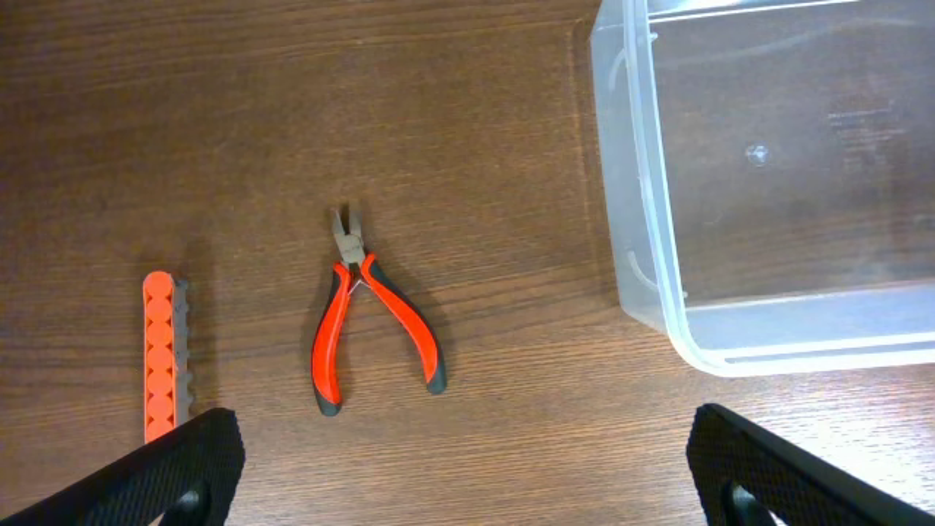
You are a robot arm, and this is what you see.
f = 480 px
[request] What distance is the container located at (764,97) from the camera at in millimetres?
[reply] 262 millimetres
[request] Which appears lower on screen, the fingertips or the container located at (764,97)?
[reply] the fingertips
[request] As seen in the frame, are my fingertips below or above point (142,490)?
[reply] above
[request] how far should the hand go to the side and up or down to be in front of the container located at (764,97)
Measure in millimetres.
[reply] 165 millimetres to the right; 40 millimetres up
